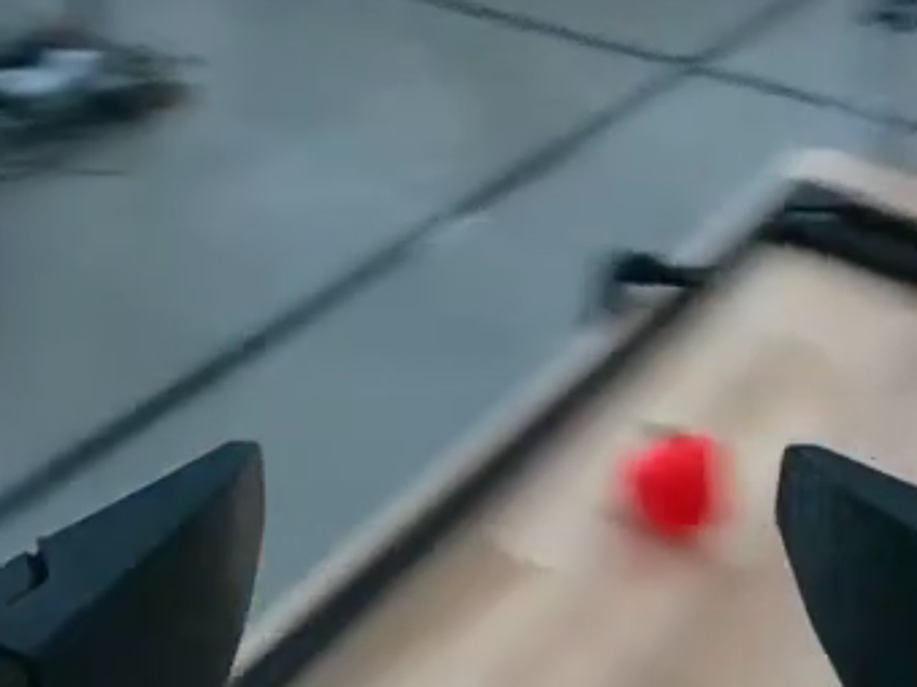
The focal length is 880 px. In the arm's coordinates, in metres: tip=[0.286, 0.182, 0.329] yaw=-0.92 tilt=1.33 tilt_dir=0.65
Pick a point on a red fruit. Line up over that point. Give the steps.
Red fruit: at (669, 482)
Spot straight below the gripper: below the image
Error right in the image ≈ 0.105 m
Error up in the image ≈ 0.270 m
Image right, in the arm's axes = (cos(yaw), sin(yaw)) = (cos(-0.92), sin(-0.92)) = (0.606, -0.796)
Image up, in the arm's axes = (-sin(yaw), cos(yaw)) = (0.796, 0.606)
Move = error right × image right + error up × image up = 0.105 × (0.606, -0.796) + 0.270 × (0.796, 0.606) = (0.279, 0.080) m
New position = tip + move = (0.286, 0.182) + (0.279, 0.080) = (0.565, 0.262) m
Length of the move = √(0.279² + 0.080²) = 0.290 m
Lined up before the move (within 0.02 m)? 0.290 ≥ 0.02, so no
